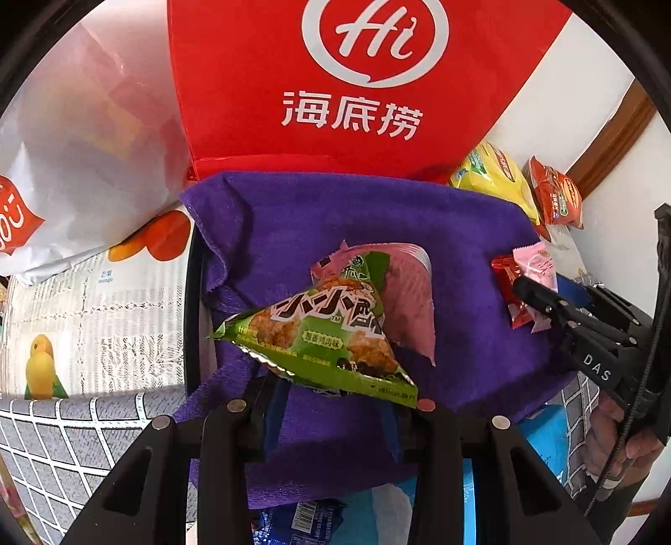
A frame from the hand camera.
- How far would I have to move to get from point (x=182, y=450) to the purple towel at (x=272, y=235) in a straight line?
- Best guess: 15.8 centimetres.
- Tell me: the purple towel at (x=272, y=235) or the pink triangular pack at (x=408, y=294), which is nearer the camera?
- The pink triangular pack is nearer the lens.
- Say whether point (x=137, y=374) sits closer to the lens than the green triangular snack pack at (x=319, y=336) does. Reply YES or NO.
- NO.
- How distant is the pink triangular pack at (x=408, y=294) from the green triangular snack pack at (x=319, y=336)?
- Straight line: 6.7 centimetres.
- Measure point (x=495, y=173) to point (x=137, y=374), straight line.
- ~39.2 centimetres
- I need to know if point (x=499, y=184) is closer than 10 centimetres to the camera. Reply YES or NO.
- NO.
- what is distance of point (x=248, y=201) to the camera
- Roughly 18.1 centimetres from the viewpoint.
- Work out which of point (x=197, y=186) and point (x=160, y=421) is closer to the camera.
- Point (x=160, y=421) is closer to the camera.
